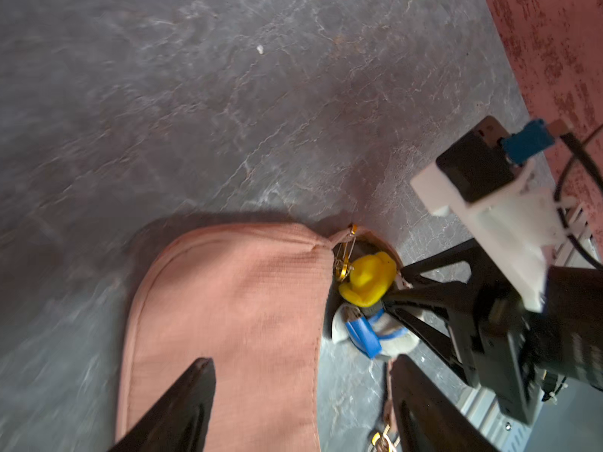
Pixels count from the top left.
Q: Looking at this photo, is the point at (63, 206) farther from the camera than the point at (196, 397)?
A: Yes.
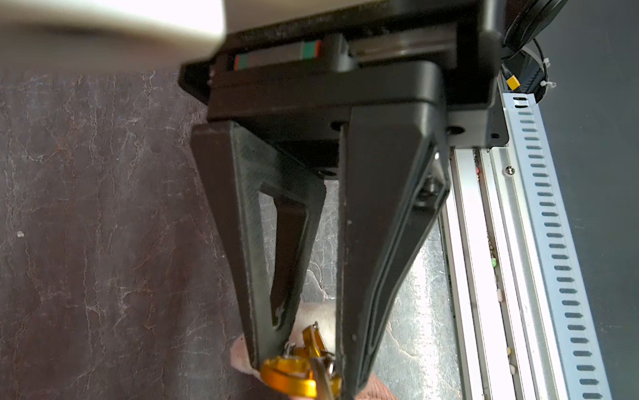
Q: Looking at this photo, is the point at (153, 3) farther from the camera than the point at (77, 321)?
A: No.
